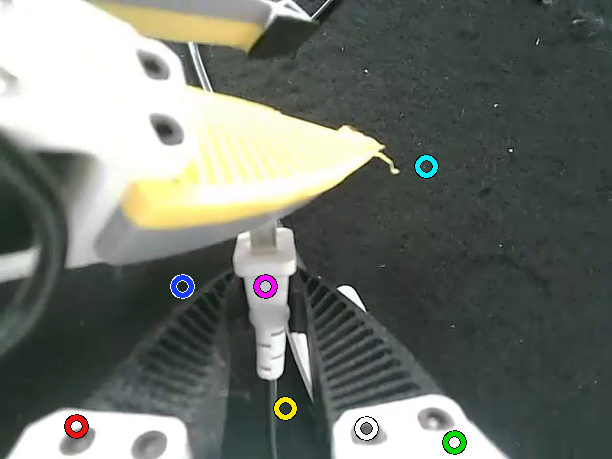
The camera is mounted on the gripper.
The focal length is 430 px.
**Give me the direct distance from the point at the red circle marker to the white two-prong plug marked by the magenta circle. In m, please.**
0.051 metres.

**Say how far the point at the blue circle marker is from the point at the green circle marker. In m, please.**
0.117 metres.

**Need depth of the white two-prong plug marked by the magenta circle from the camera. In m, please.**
0.112 metres.

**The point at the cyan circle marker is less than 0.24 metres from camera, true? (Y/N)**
Y.

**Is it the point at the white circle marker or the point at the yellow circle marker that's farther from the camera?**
The point at the yellow circle marker.

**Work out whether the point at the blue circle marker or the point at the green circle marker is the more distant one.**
The point at the blue circle marker.

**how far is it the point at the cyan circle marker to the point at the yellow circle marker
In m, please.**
0.115 metres.

